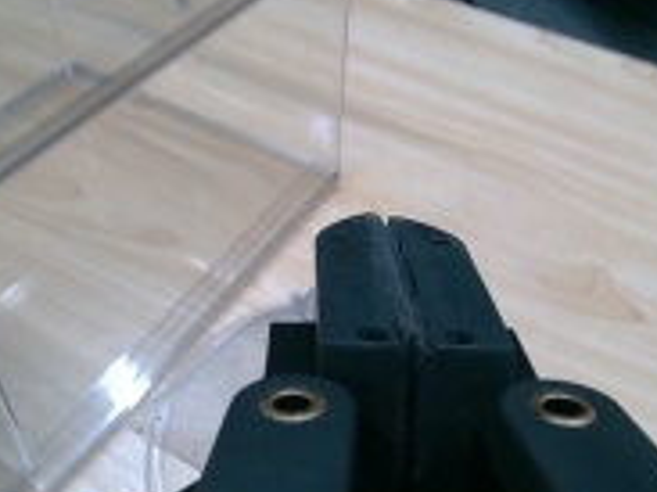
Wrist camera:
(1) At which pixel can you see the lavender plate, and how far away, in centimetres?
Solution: Lavender plate not visible.
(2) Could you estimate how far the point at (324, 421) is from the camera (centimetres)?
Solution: 7.1 cm.
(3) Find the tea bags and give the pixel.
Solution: No tea bags in this image.
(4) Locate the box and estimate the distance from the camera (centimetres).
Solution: (98, 98), 17.6 cm
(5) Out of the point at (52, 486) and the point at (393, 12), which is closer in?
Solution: The point at (52, 486).
